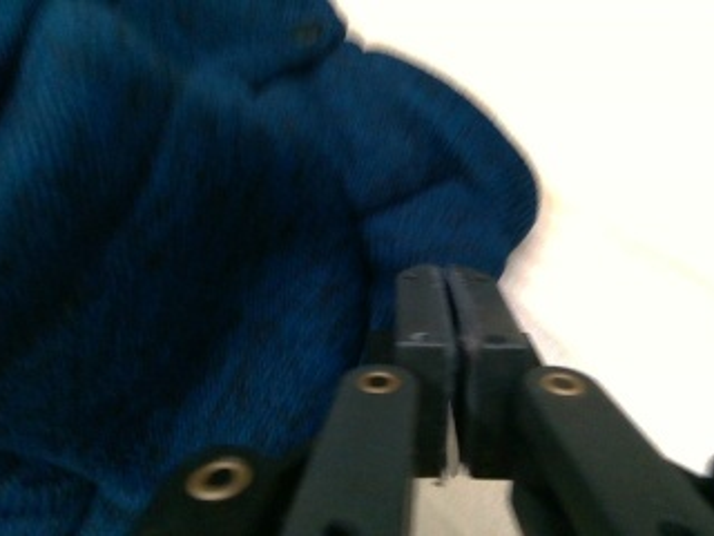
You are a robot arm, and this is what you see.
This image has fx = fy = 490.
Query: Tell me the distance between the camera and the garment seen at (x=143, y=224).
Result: 9.6 cm
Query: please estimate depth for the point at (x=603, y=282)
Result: 13.0 cm
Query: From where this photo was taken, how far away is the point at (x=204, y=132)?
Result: 10.0 cm
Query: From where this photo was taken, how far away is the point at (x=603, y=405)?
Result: 6.1 cm
